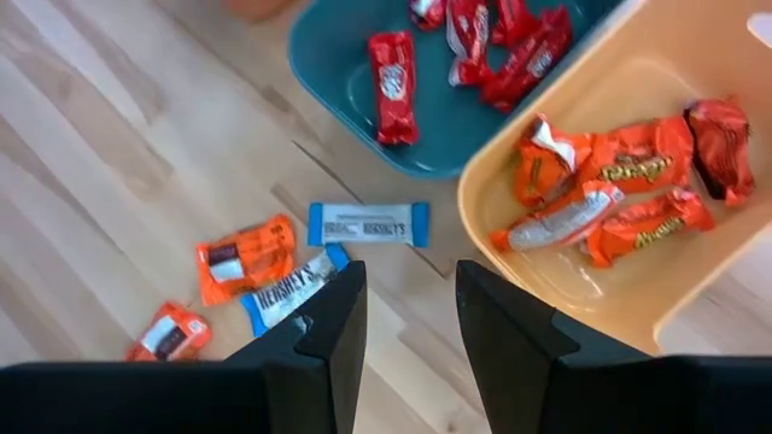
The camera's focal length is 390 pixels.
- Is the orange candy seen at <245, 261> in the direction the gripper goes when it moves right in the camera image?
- No
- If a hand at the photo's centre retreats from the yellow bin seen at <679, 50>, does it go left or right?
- Left
